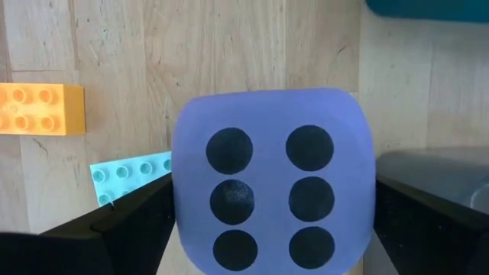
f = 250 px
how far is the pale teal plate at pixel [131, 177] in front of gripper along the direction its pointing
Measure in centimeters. approximately 4.7 cm
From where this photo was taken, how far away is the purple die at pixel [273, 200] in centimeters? approximately 8.8 cm
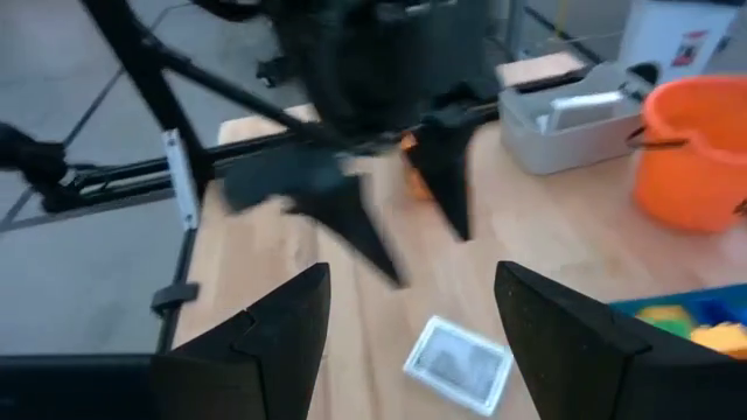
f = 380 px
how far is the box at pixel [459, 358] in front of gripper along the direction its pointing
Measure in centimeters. approximately 20.2 cm
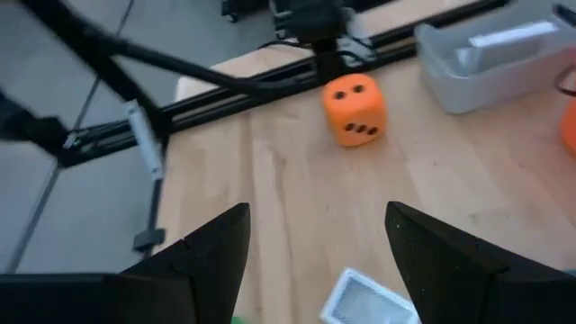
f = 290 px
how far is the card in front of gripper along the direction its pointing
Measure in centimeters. approximately 15.6 cm
